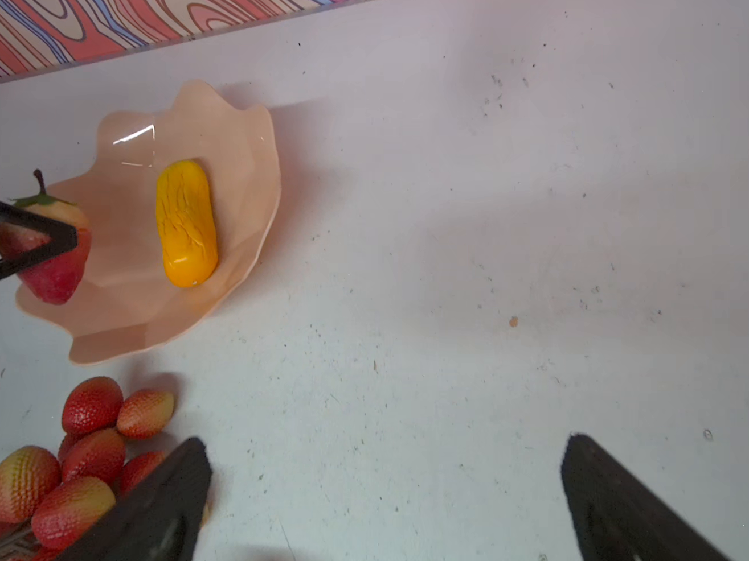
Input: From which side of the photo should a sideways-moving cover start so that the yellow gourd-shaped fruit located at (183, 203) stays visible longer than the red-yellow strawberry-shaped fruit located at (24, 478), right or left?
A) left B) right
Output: A
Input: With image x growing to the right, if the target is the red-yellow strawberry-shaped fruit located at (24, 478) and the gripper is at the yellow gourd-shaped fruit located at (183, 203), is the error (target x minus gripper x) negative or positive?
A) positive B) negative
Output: B
